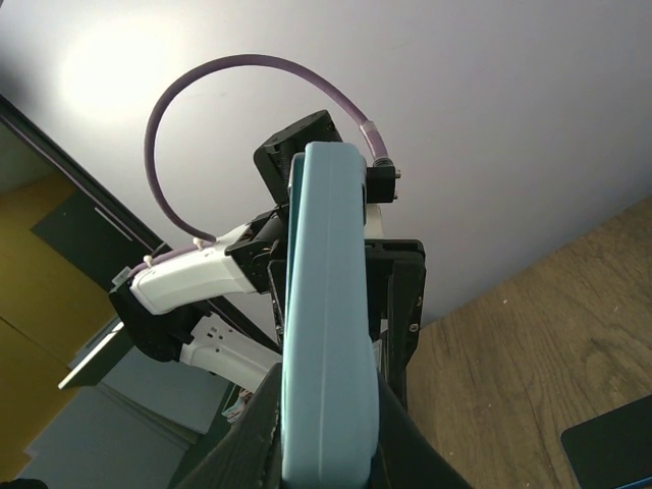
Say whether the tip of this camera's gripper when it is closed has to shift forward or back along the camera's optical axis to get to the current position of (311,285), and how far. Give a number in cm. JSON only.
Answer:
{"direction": "back", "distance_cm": 3.0}

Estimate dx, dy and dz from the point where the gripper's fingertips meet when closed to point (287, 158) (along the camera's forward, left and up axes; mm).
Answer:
(204, 29, 99)

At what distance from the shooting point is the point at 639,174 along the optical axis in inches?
25.15

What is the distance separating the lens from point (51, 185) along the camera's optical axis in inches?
140.44

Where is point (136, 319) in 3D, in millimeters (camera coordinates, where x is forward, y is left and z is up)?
(486, 231, -92)

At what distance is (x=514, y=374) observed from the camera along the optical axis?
52.8cm

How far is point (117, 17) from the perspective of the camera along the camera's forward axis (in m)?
0.640

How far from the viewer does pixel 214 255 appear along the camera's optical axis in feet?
1.314

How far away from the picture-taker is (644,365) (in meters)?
0.416

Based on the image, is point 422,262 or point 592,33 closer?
point 422,262

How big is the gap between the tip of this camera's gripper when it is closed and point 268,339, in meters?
0.844

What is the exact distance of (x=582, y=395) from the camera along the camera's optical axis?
44.0 centimetres

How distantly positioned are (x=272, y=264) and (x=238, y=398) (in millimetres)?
849

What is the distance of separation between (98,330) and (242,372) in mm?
3435

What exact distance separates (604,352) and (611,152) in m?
0.350

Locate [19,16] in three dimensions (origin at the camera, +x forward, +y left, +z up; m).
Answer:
(0.662, 0.511, 0.382)

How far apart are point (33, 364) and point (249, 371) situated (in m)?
3.383

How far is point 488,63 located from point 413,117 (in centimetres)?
13.4

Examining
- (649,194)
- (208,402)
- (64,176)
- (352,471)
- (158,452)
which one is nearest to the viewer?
(352,471)

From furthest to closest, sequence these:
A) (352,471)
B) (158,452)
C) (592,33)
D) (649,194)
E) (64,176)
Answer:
(158,452)
(64,176)
(649,194)
(592,33)
(352,471)

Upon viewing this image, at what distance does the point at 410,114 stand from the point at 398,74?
6.4cm

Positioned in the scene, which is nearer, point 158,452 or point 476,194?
point 476,194

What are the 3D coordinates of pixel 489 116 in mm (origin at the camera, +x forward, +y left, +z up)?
(632, -265, 205)

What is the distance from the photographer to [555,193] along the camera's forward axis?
672 mm

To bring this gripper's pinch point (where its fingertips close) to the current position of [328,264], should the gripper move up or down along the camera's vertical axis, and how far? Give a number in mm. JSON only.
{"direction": "up", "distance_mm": 31}

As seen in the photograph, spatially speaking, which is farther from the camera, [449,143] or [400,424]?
[449,143]

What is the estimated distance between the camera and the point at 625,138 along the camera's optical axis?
2.027ft
